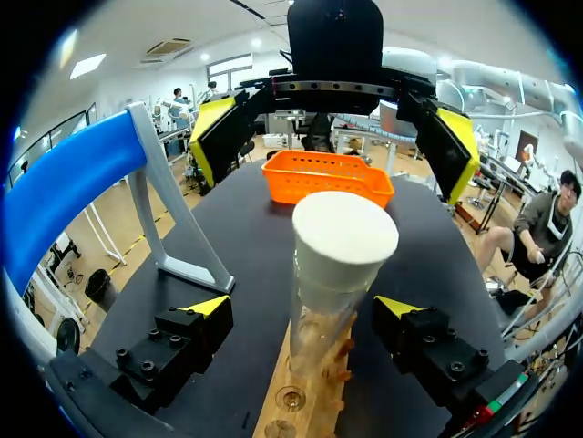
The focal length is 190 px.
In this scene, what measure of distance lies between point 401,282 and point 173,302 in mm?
365

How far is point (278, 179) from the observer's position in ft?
1.34

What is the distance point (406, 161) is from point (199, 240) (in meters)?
3.96

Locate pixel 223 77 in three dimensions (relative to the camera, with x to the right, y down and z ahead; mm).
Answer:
(-2320, -4533, 4135)

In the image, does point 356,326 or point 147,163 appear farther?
point 356,326

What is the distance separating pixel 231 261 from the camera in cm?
31.2

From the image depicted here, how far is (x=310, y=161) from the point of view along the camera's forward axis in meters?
0.51

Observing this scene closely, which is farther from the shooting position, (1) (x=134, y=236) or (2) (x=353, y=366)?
(1) (x=134, y=236)

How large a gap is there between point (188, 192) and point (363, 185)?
94.66 inches

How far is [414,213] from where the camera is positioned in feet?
1.44

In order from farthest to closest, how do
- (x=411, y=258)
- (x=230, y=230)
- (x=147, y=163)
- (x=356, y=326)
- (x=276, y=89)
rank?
(x=230, y=230)
(x=411, y=258)
(x=356, y=326)
(x=147, y=163)
(x=276, y=89)

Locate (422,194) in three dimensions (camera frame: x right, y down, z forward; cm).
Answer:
(38.3, -10.6, 51.9)

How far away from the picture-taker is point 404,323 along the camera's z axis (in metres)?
0.06

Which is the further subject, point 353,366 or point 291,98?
point 353,366

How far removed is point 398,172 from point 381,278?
2.72 m

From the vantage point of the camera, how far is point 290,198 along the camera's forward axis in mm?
441

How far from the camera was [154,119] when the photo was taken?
1759 millimetres

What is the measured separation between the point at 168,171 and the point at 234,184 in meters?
0.38

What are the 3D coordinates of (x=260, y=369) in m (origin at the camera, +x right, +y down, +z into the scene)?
(-0.048, 0.165, 0.180)

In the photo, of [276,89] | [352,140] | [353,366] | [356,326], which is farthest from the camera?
[352,140]

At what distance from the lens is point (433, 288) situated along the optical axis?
261mm

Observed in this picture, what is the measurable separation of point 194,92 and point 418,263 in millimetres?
3216

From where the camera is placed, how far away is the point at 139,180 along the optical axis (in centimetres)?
17.6
